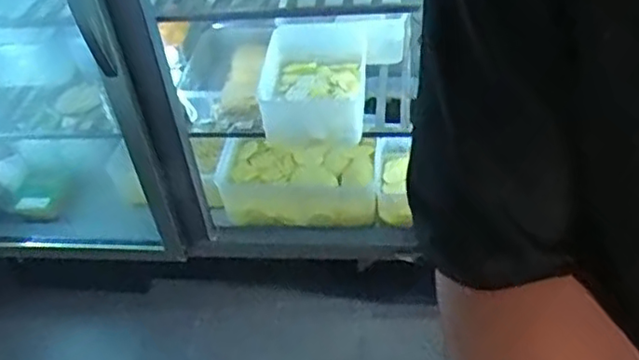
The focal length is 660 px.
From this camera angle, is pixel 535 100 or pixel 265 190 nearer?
pixel 535 100

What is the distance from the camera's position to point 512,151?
274 millimetres

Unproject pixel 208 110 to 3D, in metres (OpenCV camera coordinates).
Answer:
(-0.260, -0.162, 1.544)

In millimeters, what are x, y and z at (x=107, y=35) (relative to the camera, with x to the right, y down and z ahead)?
(-437, -297, 1365)

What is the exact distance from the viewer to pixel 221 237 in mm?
1649

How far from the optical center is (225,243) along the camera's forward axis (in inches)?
65.29

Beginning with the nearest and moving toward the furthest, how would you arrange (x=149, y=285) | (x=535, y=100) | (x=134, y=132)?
(x=535, y=100) → (x=134, y=132) → (x=149, y=285)

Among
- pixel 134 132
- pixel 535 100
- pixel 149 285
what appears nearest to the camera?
pixel 535 100

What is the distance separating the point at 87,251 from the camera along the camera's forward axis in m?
1.656

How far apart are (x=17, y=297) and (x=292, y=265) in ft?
2.167

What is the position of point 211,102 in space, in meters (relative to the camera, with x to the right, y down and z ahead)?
(-0.245, -0.177, 1.507)

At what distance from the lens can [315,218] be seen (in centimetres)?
163.9

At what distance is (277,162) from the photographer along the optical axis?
1.752m

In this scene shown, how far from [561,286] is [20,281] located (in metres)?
1.499

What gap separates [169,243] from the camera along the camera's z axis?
163.8cm

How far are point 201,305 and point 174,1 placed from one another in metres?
0.730

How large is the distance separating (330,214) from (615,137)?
1.402 metres

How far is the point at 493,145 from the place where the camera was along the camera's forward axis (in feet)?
0.902

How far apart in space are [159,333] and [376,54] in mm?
841

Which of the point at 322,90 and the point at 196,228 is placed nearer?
the point at 322,90

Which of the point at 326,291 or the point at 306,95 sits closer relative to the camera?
the point at 306,95

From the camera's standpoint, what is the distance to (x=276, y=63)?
1.549 metres

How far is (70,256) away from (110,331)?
22.0 centimetres
